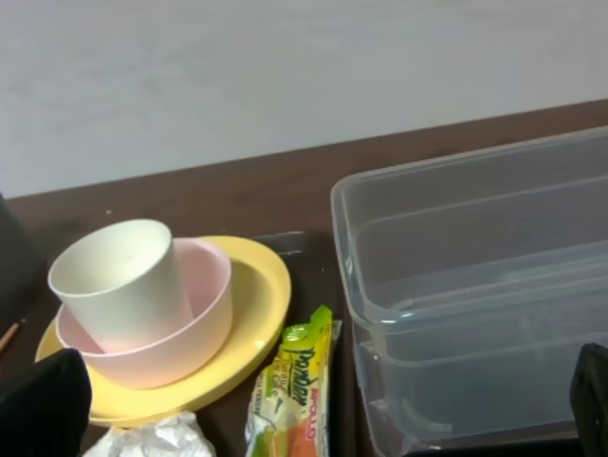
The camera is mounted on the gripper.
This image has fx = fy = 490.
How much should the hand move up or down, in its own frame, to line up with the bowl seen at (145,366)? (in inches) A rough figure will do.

down 5 in

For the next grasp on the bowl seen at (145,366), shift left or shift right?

left

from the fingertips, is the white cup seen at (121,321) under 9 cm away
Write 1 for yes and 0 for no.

0

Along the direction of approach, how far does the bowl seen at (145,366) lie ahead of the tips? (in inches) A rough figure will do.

6 in

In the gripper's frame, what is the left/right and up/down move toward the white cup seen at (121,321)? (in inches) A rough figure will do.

left 5 in / down 4 in

